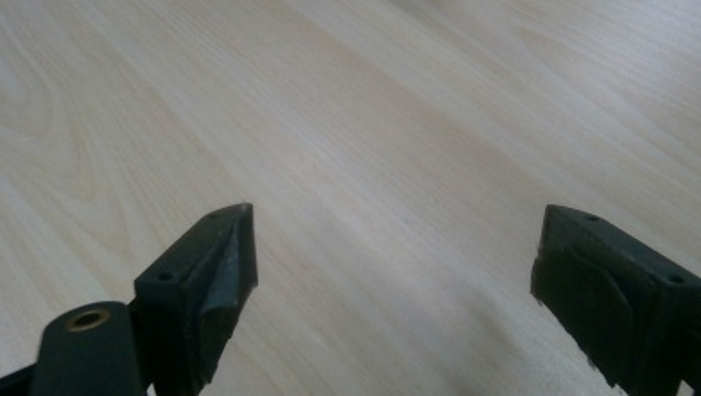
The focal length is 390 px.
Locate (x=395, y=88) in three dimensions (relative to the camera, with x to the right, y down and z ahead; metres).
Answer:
(0.020, -0.049, 0.173)

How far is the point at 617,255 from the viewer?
0.070 metres

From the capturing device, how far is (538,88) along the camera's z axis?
0.168 m

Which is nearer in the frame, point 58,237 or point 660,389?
point 660,389

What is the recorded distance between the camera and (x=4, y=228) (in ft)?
0.498

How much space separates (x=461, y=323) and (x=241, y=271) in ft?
0.249

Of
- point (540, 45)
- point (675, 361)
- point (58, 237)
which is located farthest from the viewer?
point (540, 45)

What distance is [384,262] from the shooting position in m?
0.137

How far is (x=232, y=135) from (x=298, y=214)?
4.9 cm

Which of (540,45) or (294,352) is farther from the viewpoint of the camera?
(540,45)

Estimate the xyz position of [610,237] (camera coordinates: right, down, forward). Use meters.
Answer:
(0.051, 0.008, 0.075)

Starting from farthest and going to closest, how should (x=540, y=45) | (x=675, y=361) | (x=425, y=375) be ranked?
(x=540, y=45), (x=425, y=375), (x=675, y=361)

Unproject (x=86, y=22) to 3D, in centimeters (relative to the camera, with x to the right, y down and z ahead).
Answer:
(-13.8, -9.2, 20.7)

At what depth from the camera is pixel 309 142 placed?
0.162m

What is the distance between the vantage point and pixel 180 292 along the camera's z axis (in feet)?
0.209

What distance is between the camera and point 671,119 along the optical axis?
157 mm

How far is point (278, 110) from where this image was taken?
0.171 m

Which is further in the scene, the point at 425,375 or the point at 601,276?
the point at 425,375

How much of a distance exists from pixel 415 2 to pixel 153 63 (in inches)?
5.25

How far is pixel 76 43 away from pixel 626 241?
245 mm

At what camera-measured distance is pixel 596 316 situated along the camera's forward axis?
0.248 ft

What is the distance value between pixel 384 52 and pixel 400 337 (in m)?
0.128

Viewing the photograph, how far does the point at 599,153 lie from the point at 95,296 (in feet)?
0.642
